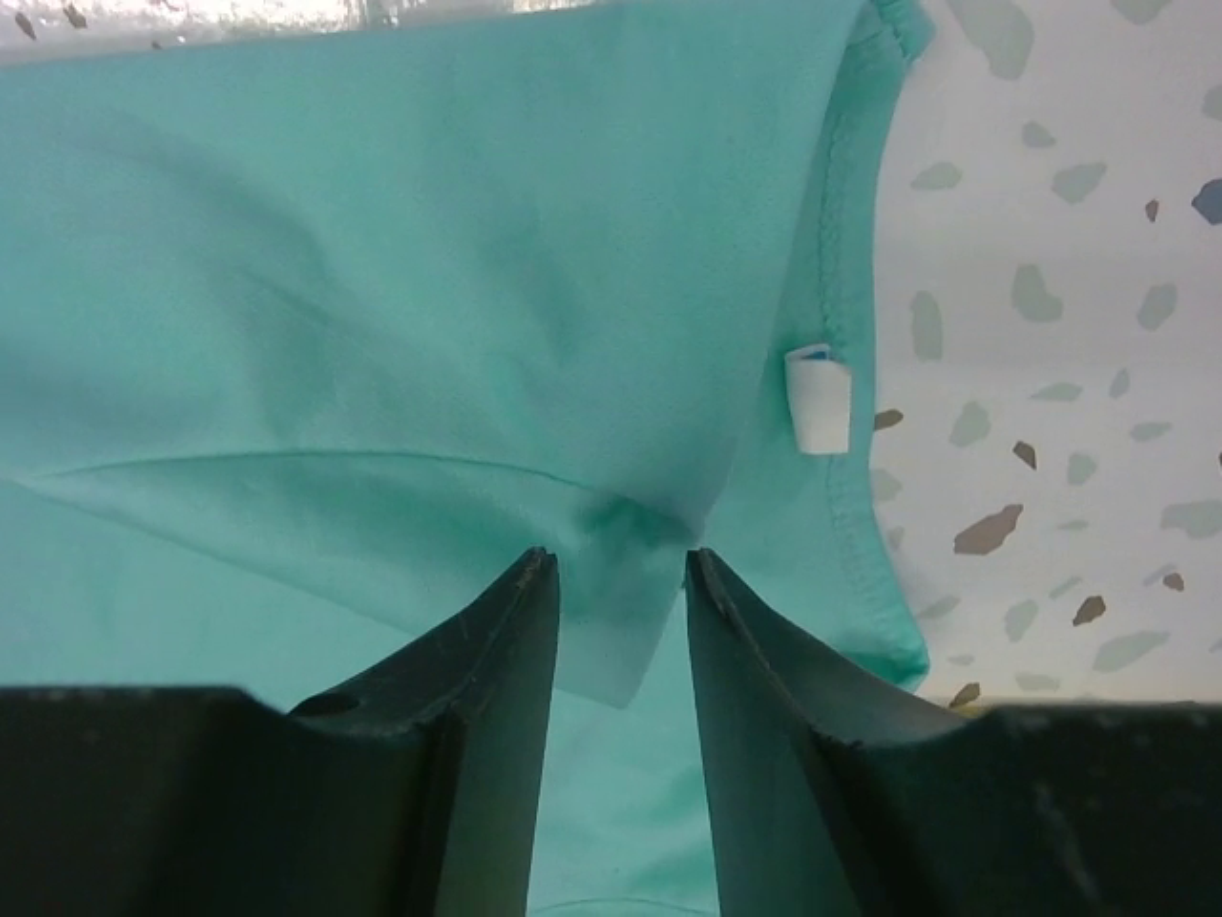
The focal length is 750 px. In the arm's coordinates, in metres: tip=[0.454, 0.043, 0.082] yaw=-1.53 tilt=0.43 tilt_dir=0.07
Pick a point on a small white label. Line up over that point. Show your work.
Small white label: at (816, 381)
Where the gripper would land: (625, 437)
Gap right in the image: about 0.050 m
Gap up in the image: about 0.017 m
Image right, in the arm's axes = (cos(yaw), sin(yaw)) = (cos(-1.53), sin(-1.53)) = (0.041, -0.999)
Image up, in the arm's axes = (-sin(yaw), cos(yaw)) = (0.999, 0.041)
Move = gap right * image right + gap up * image up = 0.050 * (0.041, -0.999) + 0.017 * (0.999, 0.041) = (0.019, -0.049) m
Goal = tip + move = (0.454, 0.043) + (0.019, -0.049) = (0.473, -0.006) m
Distance to move = sqrt(0.019^2 + (-0.049)^2) = 0.053 m
Already lined up (within 0.02 m)? 0.053 >= 0.02, so no
